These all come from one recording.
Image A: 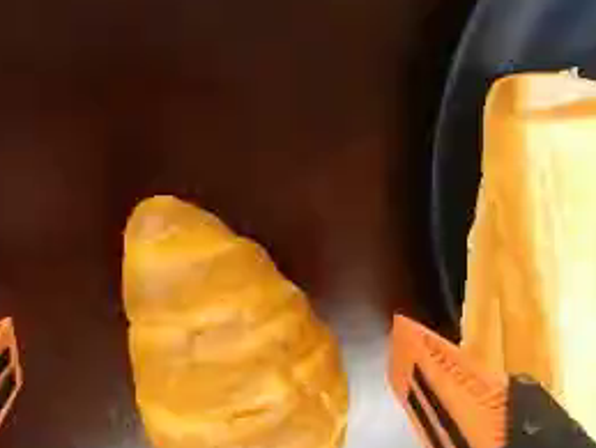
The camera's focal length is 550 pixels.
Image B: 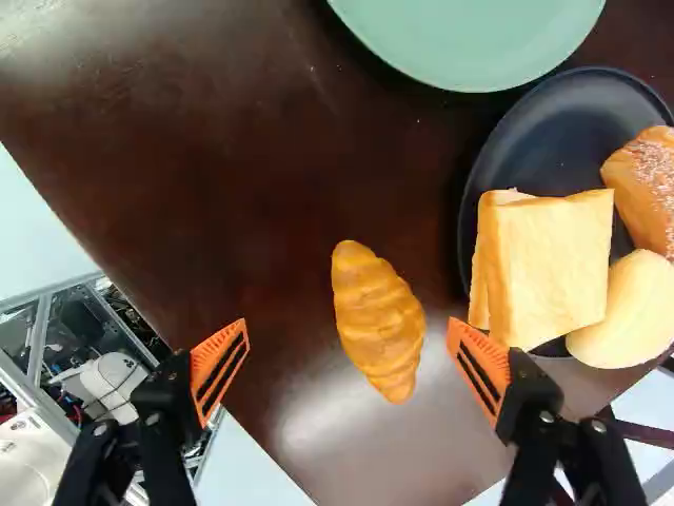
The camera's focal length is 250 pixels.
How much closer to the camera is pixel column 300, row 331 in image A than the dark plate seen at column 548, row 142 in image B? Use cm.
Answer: 3.9 cm
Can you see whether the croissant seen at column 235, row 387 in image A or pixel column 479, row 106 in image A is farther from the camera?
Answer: Pixel column 479, row 106 in image A
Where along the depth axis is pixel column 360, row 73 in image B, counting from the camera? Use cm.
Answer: 18.2 cm
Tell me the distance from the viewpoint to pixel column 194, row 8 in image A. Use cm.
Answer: 17.2 cm
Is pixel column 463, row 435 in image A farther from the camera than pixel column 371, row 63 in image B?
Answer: No
